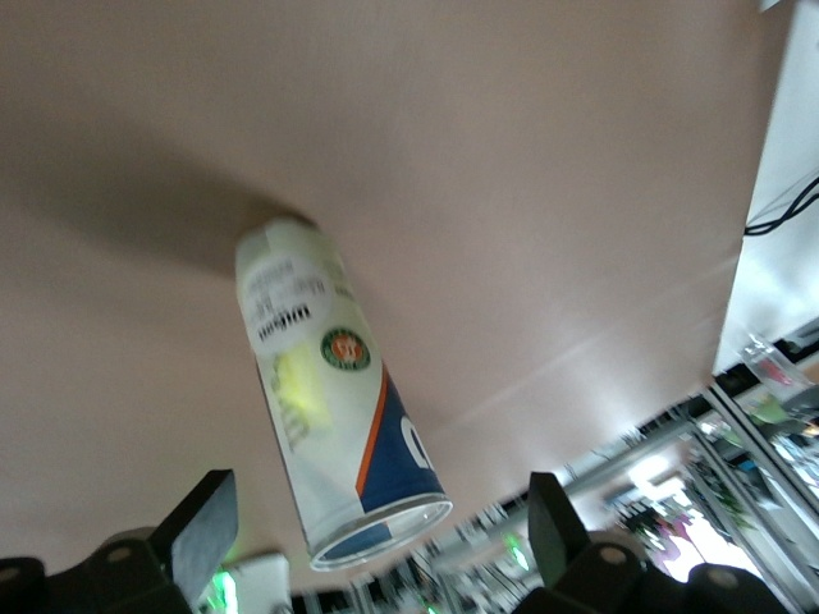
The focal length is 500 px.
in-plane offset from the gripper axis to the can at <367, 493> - Left 11 millimetres; down 28 millimetres.
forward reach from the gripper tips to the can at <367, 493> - 66 millimetres.
